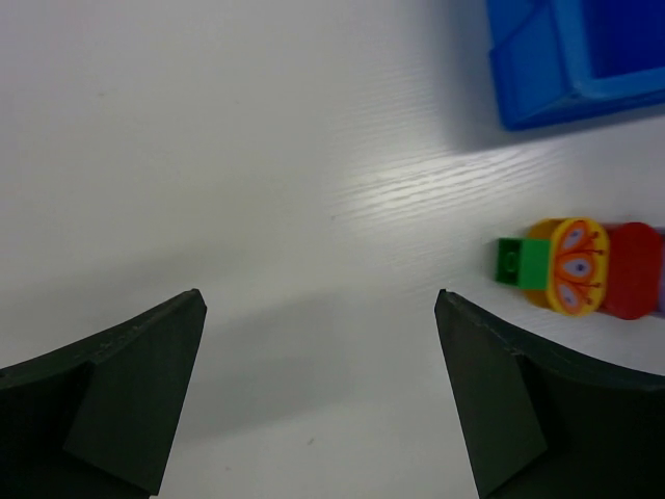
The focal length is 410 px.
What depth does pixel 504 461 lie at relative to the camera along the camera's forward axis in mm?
91

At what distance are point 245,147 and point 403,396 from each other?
19.7 cm

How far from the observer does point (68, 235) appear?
25.4cm

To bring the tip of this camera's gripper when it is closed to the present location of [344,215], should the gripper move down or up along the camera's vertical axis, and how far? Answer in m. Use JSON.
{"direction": "up", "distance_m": 0.041}

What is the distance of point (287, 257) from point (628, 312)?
221mm

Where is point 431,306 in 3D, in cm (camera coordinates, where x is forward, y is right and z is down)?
(27.6, 6.5, 3.8)

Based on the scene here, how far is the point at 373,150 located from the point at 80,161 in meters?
0.186

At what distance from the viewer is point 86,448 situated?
8.1 cm

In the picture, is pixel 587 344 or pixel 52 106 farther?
pixel 587 344

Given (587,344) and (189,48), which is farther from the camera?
(587,344)

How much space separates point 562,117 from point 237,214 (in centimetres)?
22.1

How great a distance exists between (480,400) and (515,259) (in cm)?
17.5

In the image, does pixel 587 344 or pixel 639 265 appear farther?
pixel 587 344

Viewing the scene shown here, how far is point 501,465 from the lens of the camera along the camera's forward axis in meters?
0.093

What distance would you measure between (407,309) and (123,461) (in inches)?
8.07

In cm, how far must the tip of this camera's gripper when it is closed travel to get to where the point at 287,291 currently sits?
12.1

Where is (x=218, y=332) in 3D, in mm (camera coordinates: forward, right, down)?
(264, -77, 53)

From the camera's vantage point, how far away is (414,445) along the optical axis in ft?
0.914

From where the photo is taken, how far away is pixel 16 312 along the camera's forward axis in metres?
0.253

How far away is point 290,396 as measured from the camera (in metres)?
0.270

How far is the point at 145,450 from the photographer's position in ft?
0.347

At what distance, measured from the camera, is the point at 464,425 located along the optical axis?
0.390ft

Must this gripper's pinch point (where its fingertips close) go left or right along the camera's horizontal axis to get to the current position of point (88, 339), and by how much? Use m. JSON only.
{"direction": "left", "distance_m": 0.054}

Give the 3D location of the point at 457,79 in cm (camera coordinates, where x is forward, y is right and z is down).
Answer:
(27.2, 8.1, -11.4)

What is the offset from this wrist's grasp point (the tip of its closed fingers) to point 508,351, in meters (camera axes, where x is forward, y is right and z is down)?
(-0.061, 0.044, 0.004)
